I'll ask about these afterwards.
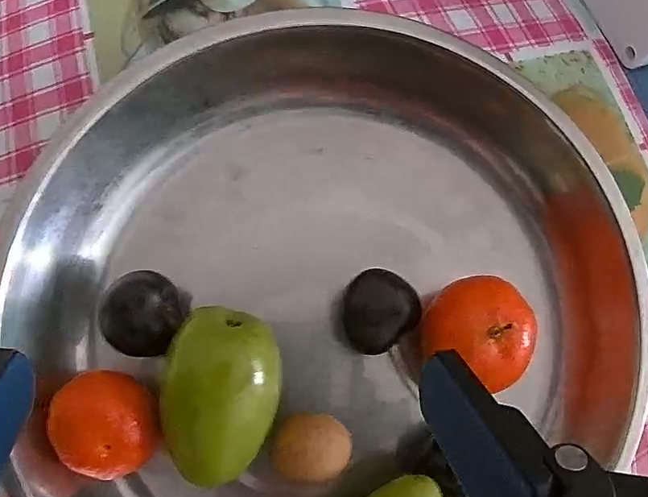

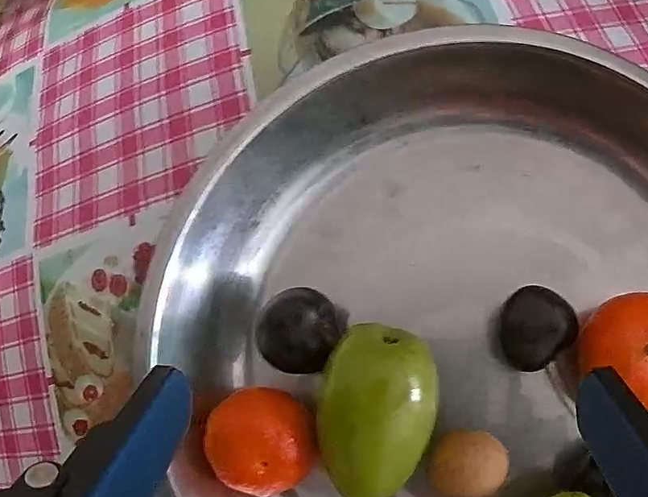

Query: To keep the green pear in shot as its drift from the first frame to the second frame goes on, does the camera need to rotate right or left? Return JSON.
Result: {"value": "right"}
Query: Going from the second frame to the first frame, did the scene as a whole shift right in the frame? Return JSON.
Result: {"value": "no"}
